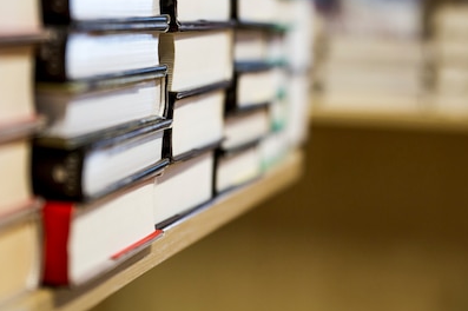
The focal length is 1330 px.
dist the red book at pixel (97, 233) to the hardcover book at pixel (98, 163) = 8 cm
